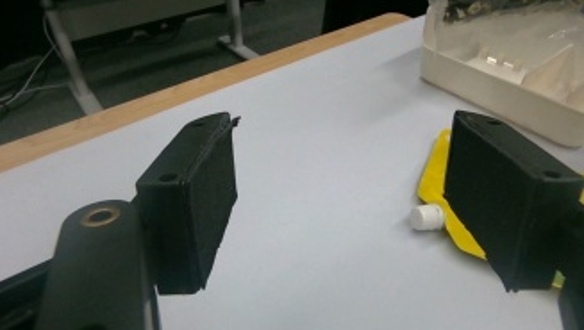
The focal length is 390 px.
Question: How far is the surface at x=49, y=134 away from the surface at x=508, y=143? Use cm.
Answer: 48.4 centimeters

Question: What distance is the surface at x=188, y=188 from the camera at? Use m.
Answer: 0.075 meters

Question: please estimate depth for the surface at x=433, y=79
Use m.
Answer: 0.489 meters

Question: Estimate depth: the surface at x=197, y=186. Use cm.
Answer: 8.0 centimeters

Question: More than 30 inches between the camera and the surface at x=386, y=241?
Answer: No

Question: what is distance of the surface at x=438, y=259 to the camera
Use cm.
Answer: 29.9 centimeters

